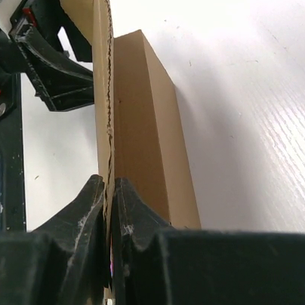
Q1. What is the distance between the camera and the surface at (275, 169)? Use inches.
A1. 10.2

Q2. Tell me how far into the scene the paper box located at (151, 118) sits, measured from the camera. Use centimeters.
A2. 21.9

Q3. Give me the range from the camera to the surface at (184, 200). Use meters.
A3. 0.240

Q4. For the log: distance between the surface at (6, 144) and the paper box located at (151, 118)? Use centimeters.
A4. 39.1

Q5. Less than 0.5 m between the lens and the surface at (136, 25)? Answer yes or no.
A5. Yes

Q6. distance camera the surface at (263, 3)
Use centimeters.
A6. 31.8

